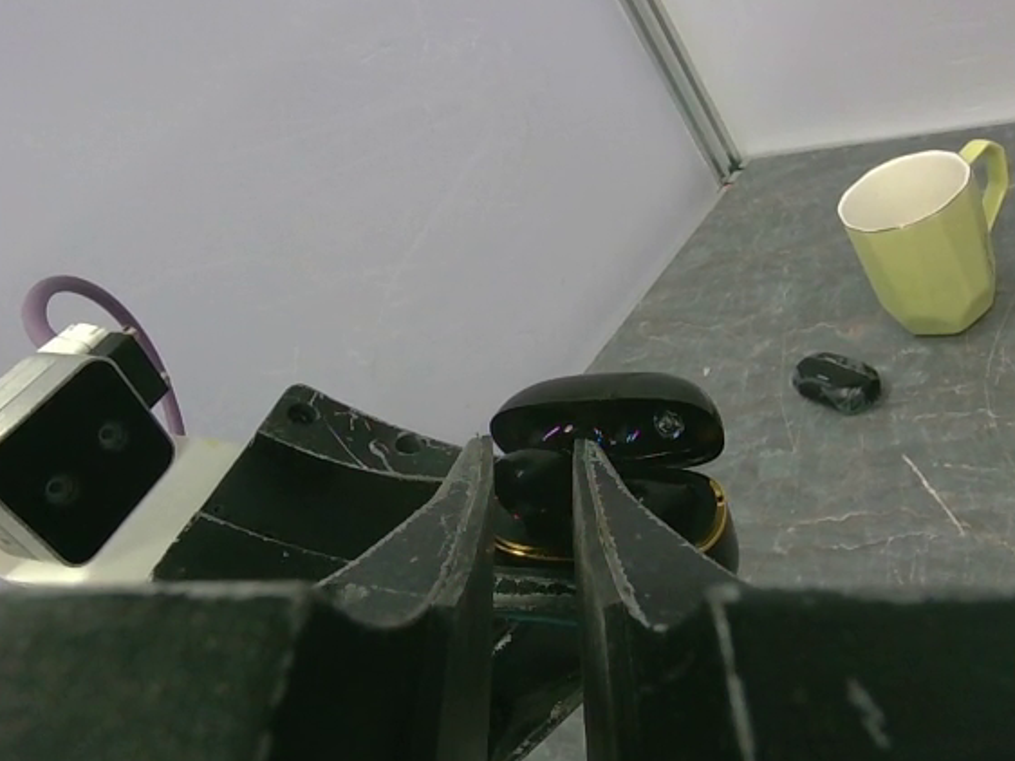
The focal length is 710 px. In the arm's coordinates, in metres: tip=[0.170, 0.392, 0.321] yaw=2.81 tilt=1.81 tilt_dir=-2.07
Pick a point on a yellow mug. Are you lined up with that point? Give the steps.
Yellow mug: at (918, 217)
Going straight down, the gripper lands at: (546, 466)
Offset right in the picture ≈ 0.161 m
Offset up in the picture ≈ 0.294 m
Picture right, in the arm's axes = (cos(yaw), sin(yaw)) = (cos(2.81), sin(2.81)) = (-0.946, 0.326)
Picture up, in the arm's axes = (-sin(yaw), cos(yaw)) = (-0.326, -0.946)
Move = offset right · picture right + offset up · picture up = 0.161 · (-0.946, 0.326) + 0.294 · (-0.326, -0.946) = (-0.248, -0.226) m
New position = tip + move = (0.170, 0.392) + (-0.248, -0.226) = (-0.078, 0.166) m
Length of the move = √((-0.248)² + (-0.226)²) = 0.336 m
Lined up (within 0.02 m)? 0.336 ≥ 0.02, so no
